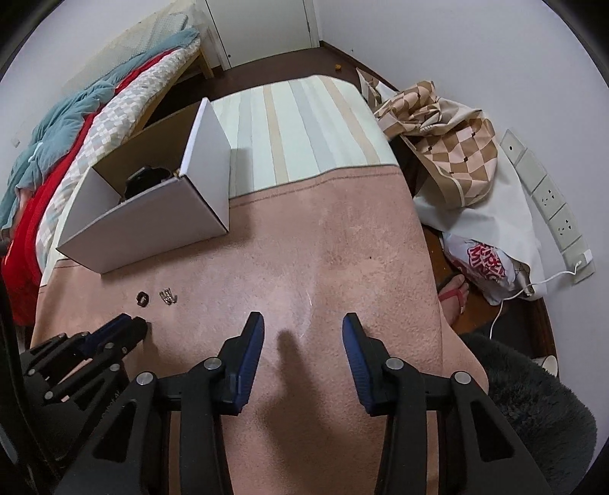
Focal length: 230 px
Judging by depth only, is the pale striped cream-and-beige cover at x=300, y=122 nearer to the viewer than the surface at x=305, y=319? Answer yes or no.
No
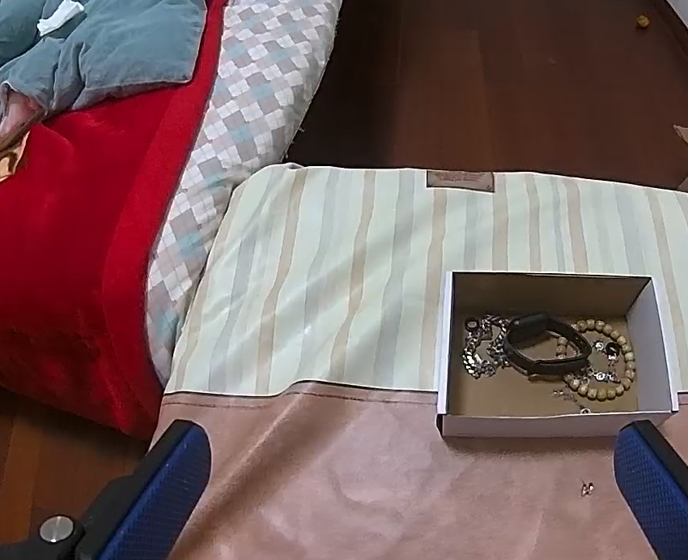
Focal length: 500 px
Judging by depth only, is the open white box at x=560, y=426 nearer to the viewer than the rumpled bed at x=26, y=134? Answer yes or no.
Yes
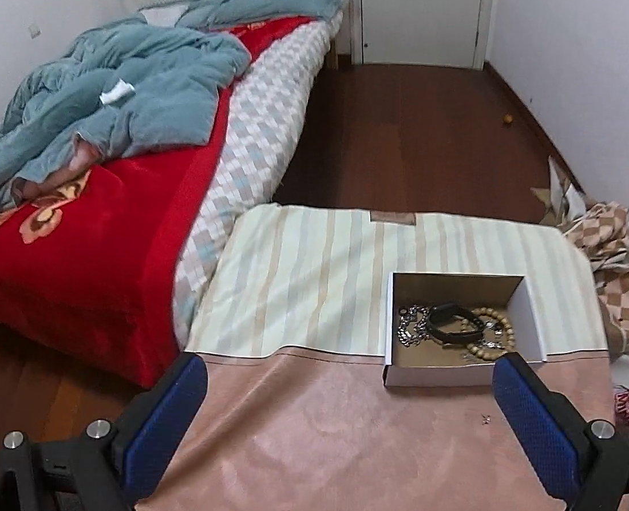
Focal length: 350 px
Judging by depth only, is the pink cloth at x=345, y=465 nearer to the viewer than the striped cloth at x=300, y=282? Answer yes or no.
Yes
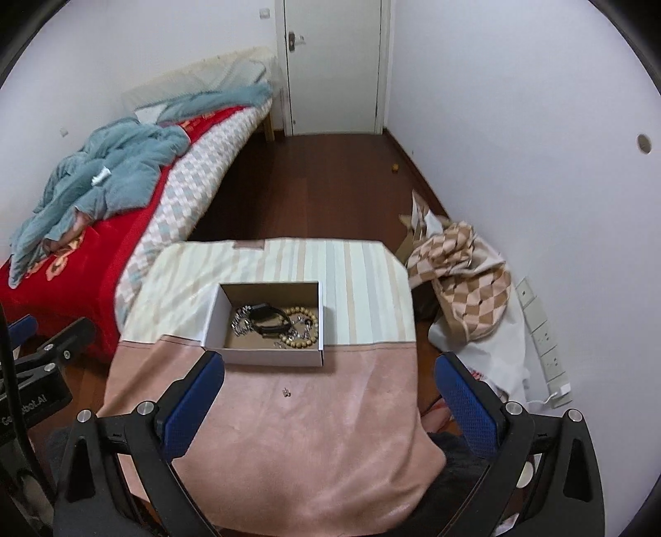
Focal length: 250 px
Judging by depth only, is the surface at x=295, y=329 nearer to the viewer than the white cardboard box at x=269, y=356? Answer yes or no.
No
